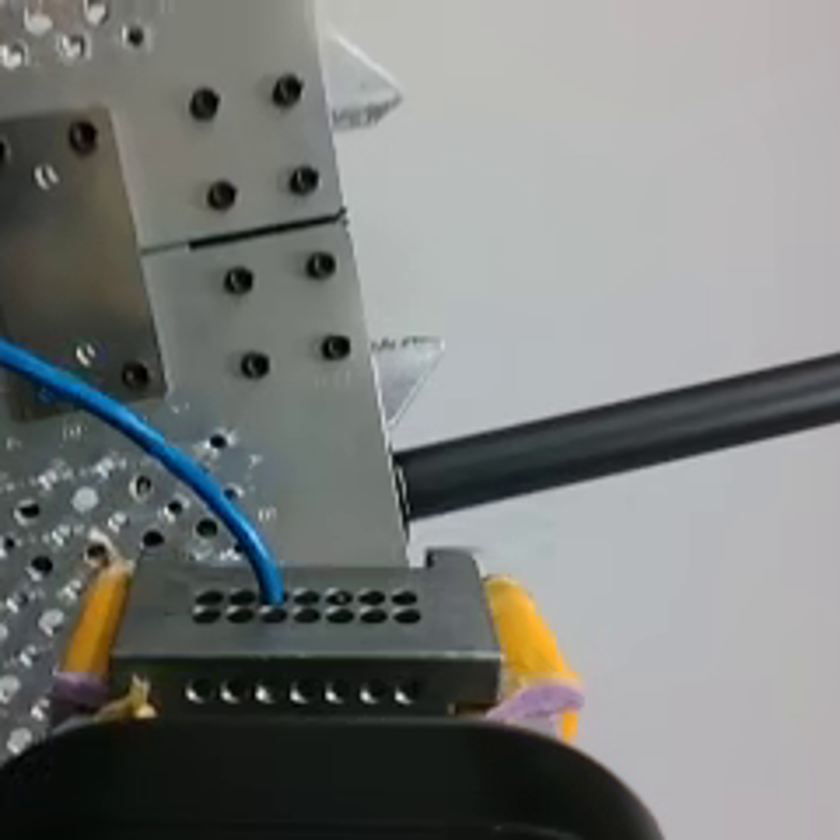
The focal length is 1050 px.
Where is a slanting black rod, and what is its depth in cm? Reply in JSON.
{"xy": [463, 474], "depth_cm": 41.3}
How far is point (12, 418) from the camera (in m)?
0.367
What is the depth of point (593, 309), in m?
0.417
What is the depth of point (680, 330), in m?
0.426
